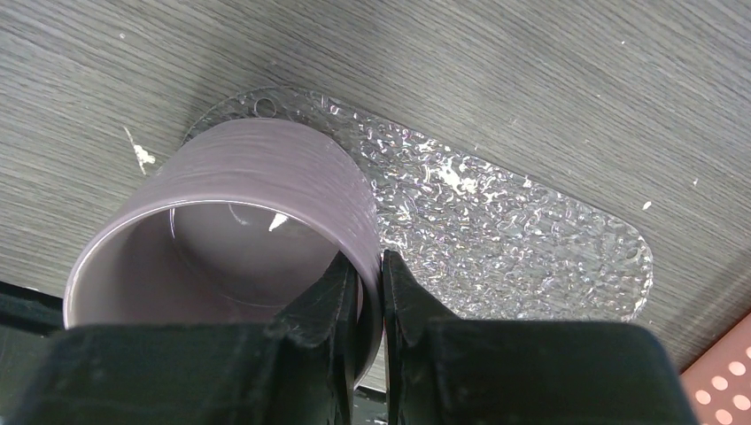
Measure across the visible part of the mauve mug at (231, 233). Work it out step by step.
Physical size: about 7.6 cm
Opposite edges: (115, 213), (379, 259)
Size in the image = sqrt((379 - 115)^2 + (259 - 213)^2) = 268 px
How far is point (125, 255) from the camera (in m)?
0.129
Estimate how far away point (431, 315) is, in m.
0.083
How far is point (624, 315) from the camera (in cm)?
25.7
